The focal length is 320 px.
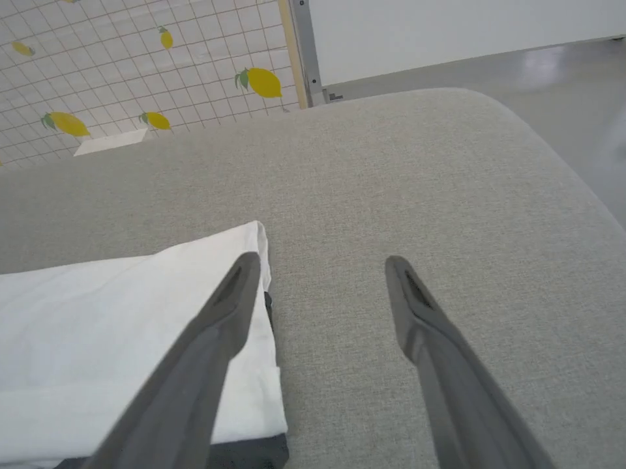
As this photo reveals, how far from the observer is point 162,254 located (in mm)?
287

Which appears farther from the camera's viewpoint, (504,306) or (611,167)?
(611,167)

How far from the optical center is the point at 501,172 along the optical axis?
0.313 meters

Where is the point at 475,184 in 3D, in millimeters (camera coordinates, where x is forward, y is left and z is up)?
(303, -153, 47)

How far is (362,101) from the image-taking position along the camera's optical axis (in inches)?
17.62

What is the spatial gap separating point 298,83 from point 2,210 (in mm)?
718

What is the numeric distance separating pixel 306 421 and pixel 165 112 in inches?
37.66

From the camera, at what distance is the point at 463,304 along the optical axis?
0.229 m

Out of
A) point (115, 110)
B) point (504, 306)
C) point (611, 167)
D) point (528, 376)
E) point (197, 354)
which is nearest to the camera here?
point (197, 354)

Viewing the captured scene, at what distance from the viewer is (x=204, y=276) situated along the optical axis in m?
0.264

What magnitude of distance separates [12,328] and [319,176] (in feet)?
1.012

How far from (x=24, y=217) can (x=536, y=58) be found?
150.6 centimetres

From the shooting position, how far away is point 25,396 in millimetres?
220

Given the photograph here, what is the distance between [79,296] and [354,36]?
98.8cm

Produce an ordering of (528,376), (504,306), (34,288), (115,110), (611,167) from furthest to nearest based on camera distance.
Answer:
(115,110), (611,167), (34,288), (504,306), (528,376)

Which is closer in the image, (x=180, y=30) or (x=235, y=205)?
(x=235, y=205)

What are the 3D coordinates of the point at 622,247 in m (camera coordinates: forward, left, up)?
(0.249, -0.246, -0.011)

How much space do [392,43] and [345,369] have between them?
103.9 centimetres

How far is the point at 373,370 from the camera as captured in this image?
0.687 ft

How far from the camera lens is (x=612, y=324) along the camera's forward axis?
0.211 meters

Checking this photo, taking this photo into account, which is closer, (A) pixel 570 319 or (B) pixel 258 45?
(A) pixel 570 319

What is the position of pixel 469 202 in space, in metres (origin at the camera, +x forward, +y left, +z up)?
(0.289, -0.140, 0.029)

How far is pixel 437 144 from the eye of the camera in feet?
1.142
